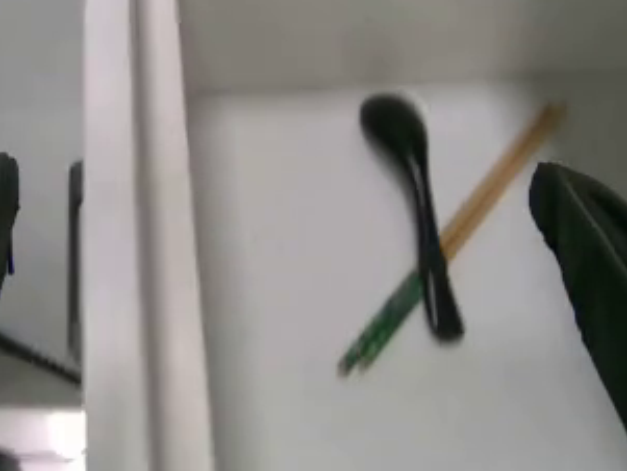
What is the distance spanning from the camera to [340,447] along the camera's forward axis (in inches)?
14.10

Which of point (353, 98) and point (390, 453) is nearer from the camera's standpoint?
point (390, 453)

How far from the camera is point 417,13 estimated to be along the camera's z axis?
0.388 m

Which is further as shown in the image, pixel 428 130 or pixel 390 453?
pixel 428 130

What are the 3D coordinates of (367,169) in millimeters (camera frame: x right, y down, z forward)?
(33, -41, 429)

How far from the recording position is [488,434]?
0.369m

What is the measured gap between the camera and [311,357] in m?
0.376

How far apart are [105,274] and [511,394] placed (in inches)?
9.50

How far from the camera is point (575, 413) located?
37.5cm

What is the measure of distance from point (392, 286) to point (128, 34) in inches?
8.34

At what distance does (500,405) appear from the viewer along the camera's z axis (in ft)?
1.233

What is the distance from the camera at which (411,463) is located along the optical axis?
0.359m

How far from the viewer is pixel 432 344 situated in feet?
1.268

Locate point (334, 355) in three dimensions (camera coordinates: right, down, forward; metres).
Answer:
(0.010, 0.065, 0.378)

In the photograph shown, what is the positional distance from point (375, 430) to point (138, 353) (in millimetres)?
181

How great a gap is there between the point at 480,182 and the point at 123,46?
25.2 centimetres

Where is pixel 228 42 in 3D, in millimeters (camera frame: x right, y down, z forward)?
(-50, -112, 385)

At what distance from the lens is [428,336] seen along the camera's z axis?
38.9cm

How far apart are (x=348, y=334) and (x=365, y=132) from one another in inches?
5.19
